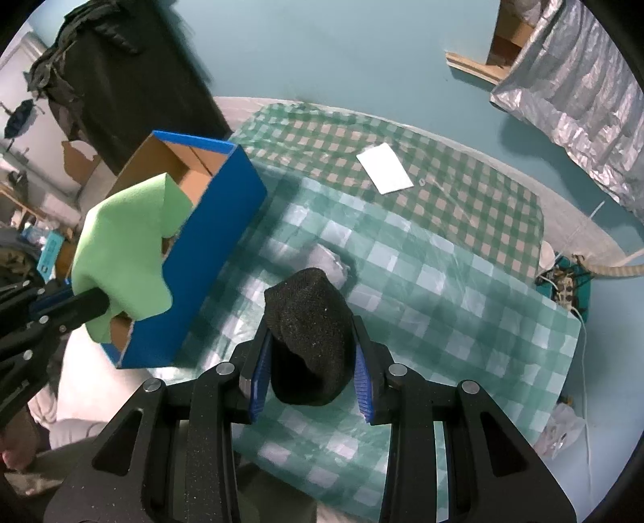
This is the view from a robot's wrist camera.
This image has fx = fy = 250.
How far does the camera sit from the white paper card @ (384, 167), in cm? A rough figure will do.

71 cm

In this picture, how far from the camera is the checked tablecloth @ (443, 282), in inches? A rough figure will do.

11 in

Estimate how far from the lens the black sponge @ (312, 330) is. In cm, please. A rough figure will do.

9 cm

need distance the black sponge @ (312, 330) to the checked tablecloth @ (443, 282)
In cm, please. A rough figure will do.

25 cm

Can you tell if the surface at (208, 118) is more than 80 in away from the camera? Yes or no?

no

